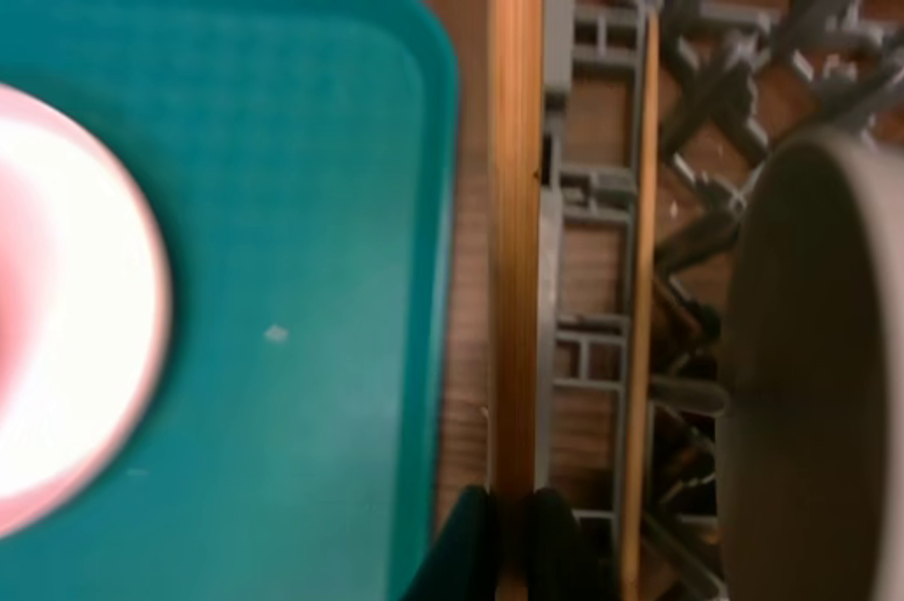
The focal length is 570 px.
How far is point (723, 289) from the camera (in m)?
0.234
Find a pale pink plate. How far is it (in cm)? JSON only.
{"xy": [62, 268], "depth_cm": 22.9}
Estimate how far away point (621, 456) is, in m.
0.232
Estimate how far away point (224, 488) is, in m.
0.234
